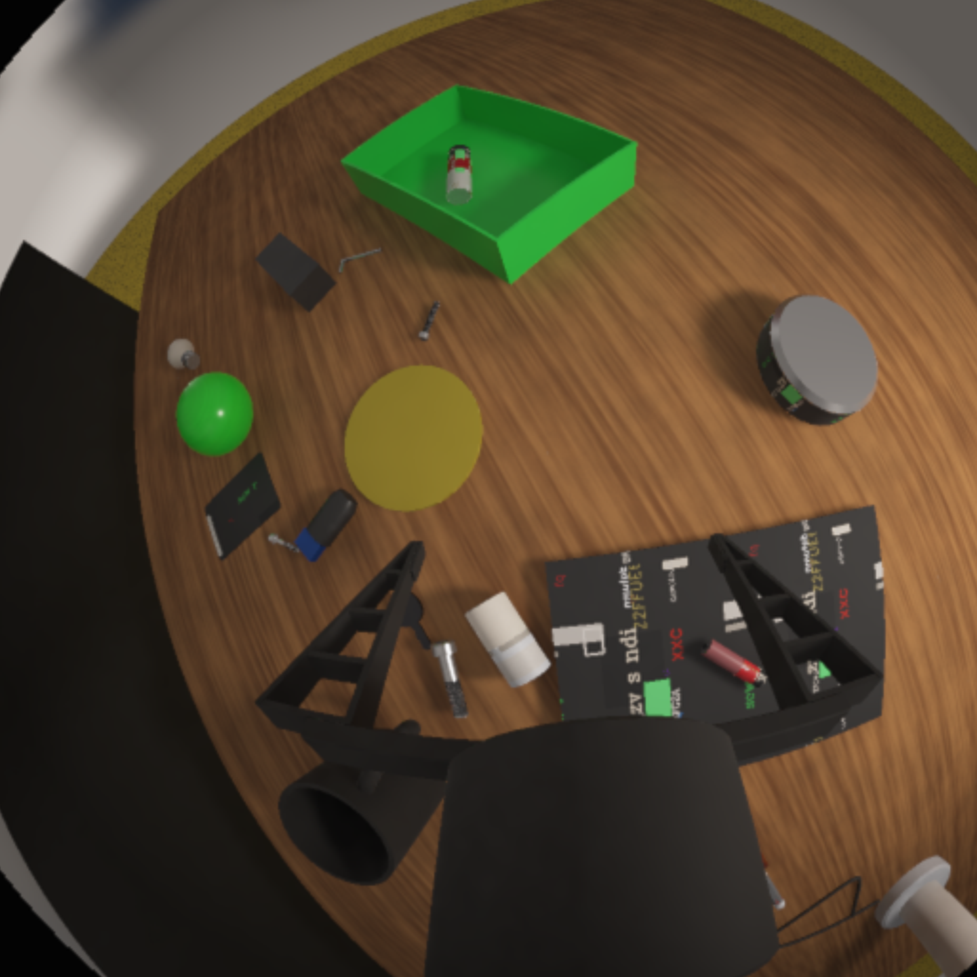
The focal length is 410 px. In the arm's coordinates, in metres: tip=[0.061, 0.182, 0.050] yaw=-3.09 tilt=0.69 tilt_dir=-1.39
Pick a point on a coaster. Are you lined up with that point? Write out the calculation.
Coaster: at (414, 438)
Spot straight below the gripper: (576, 547)
Gap right in the picture ≈ -0.102 m
Gap up in the picture ≈ 0.070 m
Picture right, in the arm's axes = (cos(yaw), sin(yaw)) = (cos(-3.09), sin(-3.09)) = (-0.999, -0.052)
Picture up, in the arm's axes = (-sin(yaw), cos(yaw)) = (0.052, -0.999)
Move = gap right * picture right + gap up * picture up = -0.102 * (-0.999, -0.052) + 0.070 * (0.052, -0.999) = (0.106, -0.065) m
Target = tip + move = (0.061, 0.182) + (0.106, -0.065) = (0.167, 0.117) m
Length of the move = sqrt(0.106^2 + (-0.065)^2) = 0.124 m
Lined up (within 0.02 m)? 0.124 >= 0.02, so no
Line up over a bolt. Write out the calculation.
Bolt: at (450, 675)
Spot straight below the gripper: (576, 547)
Gap right in the picture ≈ -0.075 m
Gap up in the picture ≈ -0.075 m
Picture right, in the arm's axes = (cos(yaw), sin(yaw)) = (cos(-3.09), sin(-3.09)) = (-0.999, -0.052)
Picture up, in the arm's axes = (-sin(yaw), cos(yaw)) = (0.052, -0.999)
Move = gap right * picture right + gap up * picture up = -0.075 * (-0.999, -0.052) + (-0.075) * (0.052, -0.999) = (0.071, 0.079) m
Target = tip + move = (0.061, 0.182) + (0.071, 0.079) = (0.132, 0.261) m
Length of the move = sqrt(0.071^2 + 0.079^2) = 0.106 m
Lined up before moving (within 0.02 m)? 0.106 >= 0.02, so no
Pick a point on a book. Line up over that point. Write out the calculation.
Book: at (682, 602)
Spot straight below the gripper: (576, 547)
Gap right in the picture ≈ 0.059 m
Gap up in the picture ≈ -0.034 m
Picture right, in the arm's axes = (cos(yaw), sin(yaw)) = (cos(-3.09), sin(-3.09)) = (-0.999, -0.052)
Picture up, in the arm's axes = (-sin(yaw), cos(yaw)) = (0.052, -0.999)
Move = gap right * picture right + gap up * picture up = 0.059 * (-0.999, -0.052) + (-0.034) * (0.052, -0.999) = (-0.061, 0.031) m
Target = tip + move = (0.061, 0.182) + (-0.061, 0.031) = (0.000, 0.213) m
Length of the move = sqrt((-0.061)^2 + 0.031^2) = 0.068 m
Lined up before moving (within 0.02 m)? 0.068 >= 0.02, so no
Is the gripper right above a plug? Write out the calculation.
Plug: at (326, 524)
Spot straight below the gripper: (576, 547)
Gap right in the picture ≈ -0.158 m
Gap up in the picture ≈ 0.014 m
Picture right, in the arm's axes = (cos(yaw), sin(yaw)) = (cos(-3.09), sin(-3.09)) = (-0.999, -0.052)
Picture up, in the arm's axes = (-sin(yaw), cos(yaw)) = (0.052, -0.999)
Move = gap right * picture right + gap up * picture up = -0.158 * (-0.999, -0.052) + 0.014 * (0.052, -0.999) = (0.159, -0.006) m
Target = tip + move = (0.061, 0.182) + (0.159, -0.006) = (0.220, 0.176) m
Length of the move = sqrt(0.159^2 + (-0.006)^2) = 0.159 m
Lined up (within 0.02 m)? 0.159 >= 0.02, so no
